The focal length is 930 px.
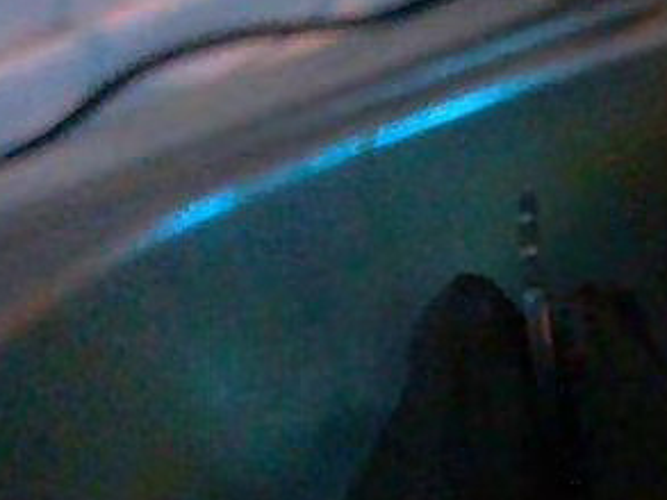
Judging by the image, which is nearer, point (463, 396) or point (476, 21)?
point (463, 396)

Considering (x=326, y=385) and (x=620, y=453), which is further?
(x=326, y=385)

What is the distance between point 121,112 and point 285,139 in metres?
0.104

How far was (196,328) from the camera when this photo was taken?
1.024 ft

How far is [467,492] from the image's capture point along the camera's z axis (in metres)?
0.065

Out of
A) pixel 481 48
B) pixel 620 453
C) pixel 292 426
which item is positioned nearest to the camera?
pixel 620 453

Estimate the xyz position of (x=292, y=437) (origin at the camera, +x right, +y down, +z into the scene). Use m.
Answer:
(-0.015, 0.067, 0.335)

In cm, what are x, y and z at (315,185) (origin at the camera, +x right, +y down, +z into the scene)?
(-0.6, -2.2, 29.7)

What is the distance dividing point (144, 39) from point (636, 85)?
20.5 cm

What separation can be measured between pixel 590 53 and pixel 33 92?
23.8 centimetres

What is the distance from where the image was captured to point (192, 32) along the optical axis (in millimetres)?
373

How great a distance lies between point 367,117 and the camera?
29.8cm

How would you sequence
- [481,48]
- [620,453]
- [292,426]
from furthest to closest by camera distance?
1. [292,426]
2. [481,48]
3. [620,453]

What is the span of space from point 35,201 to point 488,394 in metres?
0.311

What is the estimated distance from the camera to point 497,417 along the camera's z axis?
7.3cm

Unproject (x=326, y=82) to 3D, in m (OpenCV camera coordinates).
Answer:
(-0.002, -0.060, 0.328)

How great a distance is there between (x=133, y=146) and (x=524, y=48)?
0.157 m

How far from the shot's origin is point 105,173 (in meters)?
0.349

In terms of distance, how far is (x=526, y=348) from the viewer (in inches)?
3.39

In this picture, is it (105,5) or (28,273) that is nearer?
(28,273)

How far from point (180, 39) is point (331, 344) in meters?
0.142

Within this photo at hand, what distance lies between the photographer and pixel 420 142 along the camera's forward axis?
0.940 feet

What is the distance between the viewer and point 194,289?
1.012 feet
